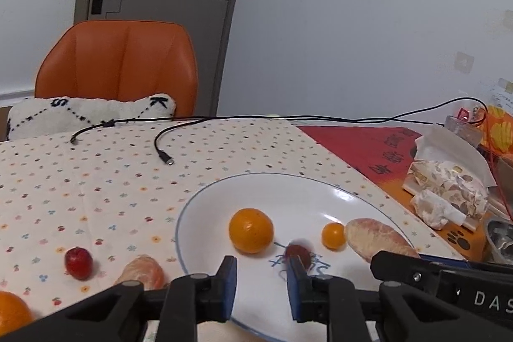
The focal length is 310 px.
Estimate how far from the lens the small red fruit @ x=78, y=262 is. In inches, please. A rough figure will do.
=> 8 in
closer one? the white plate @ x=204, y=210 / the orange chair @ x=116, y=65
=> The white plate
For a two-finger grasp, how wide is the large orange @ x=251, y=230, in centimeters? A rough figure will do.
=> 4 cm
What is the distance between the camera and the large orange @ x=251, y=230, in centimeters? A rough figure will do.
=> 25 cm
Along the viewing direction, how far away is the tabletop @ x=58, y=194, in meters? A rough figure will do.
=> 0.29 m
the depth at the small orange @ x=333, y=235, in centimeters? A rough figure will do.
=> 29 cm
